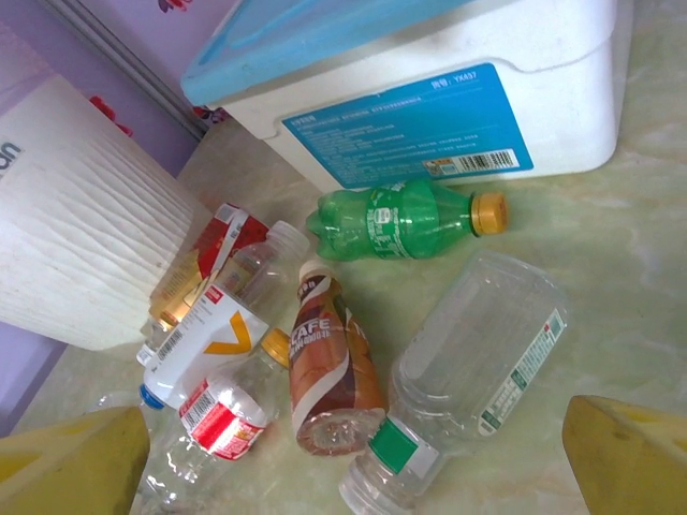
Which direction, right or left, gets the box seen at (558, 98) over to the green bottle seen at (388, 221)?
A. left B. right
=> A. left
Gripper needs to line up with the coffee bottle seen at (327, 366). Right or left?
A. right B. left
=> B. left
The box seen at (558, 98) remains still. In the picture, must the green bottle seen at (388, 221) travel down or up to get to it?
A. up B. down
=> A. up
The box seen at (558, 98) remains still. In the picture, must the coffee bottle seen at (327, 366) travel down or up to get to it?
A. up B. down
=> A. up
